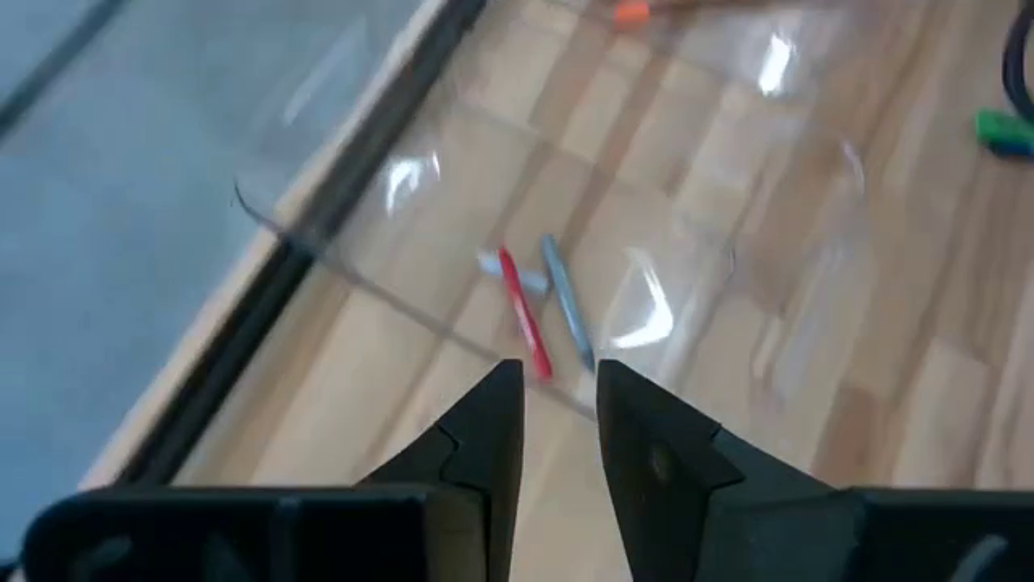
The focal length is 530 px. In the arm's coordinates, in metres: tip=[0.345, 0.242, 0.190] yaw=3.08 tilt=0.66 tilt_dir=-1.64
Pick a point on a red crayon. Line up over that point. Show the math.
Red crayon: pixel (540, 358)
Going straight down, the gripper lands at: (540, 437)
Gap right in the picture ≈ 0.000 m
Gap up in the picture ≈ 0.045 m
Picture right, in the arm's axes = (cos(yaw), sin(yaw)) = (cos(3.08), sin(3.08)) = (-0.998, 0.062)
Picture up, in the arm's axes = (-sin(yaw), cos(yaw)) = (-0.062, -0.998)
Move = gap right × picture right + gap up × picture up = 0.000 × (-0.998, 0.062) + 0.045 × (-0.062, -0.998) = (-0.003, -0.045) m
Goal = tip + move = (0.345, 0.242) + (-0.003, -0.045) = (0.342, 0.197) m
Length of the move = √((-0.003)² + (-0.045)²) = 0.045 m
Lined up to begin with (within 0.02 m)? 0.045 ≥ 0.02, so no
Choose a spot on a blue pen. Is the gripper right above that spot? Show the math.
Blue pen: pixel (551, 253)
Going straight down, the gripper lands at: (540, 437)
Gap right in the picture ≈ 0.008 m
Gap up in the picture ≈ 0.111 m
Picture right, in the arm's axes = (cos(yaw), sin(yaw)) = (cos(3.08), sin(3.08)) = (-0.998, 0.062)
Picture up, in the arm's axes = (-sin(yaw), cos(yaw)) = (-0.062, -0.998)
Move = gap right × picture right + gap up × picture up = 0.008 × (-0.998, 0.062) + 0.111 × (-0.062, -0.998) = (-0.015, -0.110) m
Goal = tip + move = (0.345, 0.242) + (-0.015, -0.110) = (0.330, 0.132) m
Length of the move = √((-0.015)² + (-0.110)²) = 0.111 m
Lined up (within 0.02 m)? 0.111 ≥ 0.02, so no
